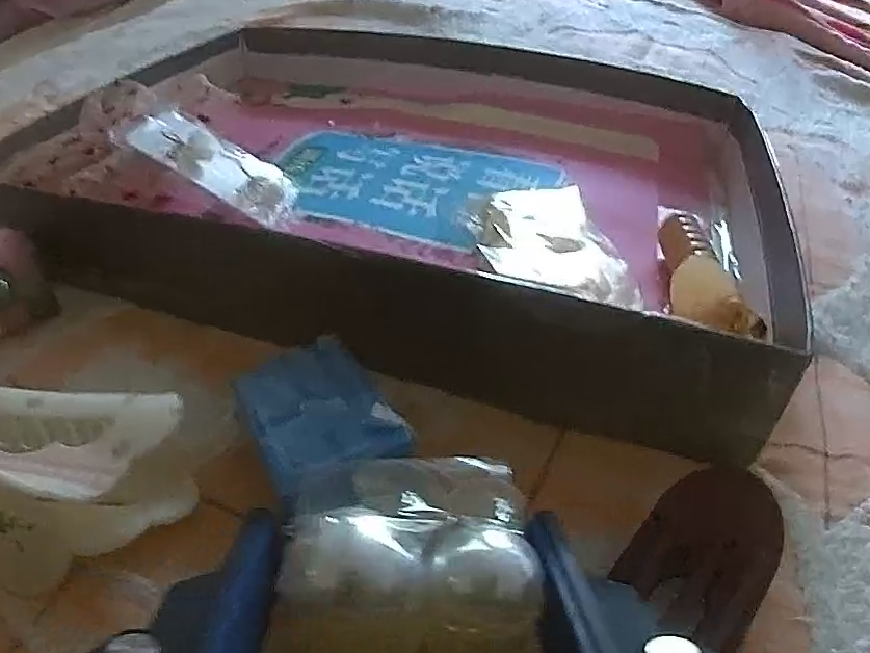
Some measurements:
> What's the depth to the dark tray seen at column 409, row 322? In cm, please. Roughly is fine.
16
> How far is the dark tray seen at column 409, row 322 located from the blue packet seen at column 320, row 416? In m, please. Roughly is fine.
0.04
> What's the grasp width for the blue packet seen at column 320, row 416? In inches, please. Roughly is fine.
1
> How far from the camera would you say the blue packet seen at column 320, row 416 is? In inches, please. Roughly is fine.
5
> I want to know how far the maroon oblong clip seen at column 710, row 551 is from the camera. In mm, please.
114
